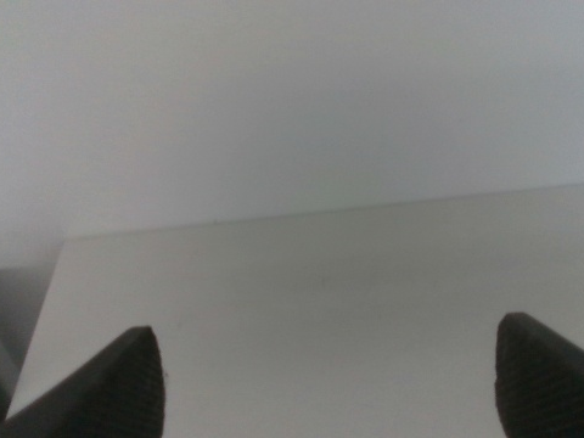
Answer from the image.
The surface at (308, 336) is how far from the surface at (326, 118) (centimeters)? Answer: 24.3 centimeters
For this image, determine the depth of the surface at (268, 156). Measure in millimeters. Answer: 641 millimeters
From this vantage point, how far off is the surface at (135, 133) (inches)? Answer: 24.1 inches
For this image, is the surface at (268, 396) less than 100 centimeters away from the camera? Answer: yes
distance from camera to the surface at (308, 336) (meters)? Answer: 0.540 meters
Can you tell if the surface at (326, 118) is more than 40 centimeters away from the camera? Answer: yes
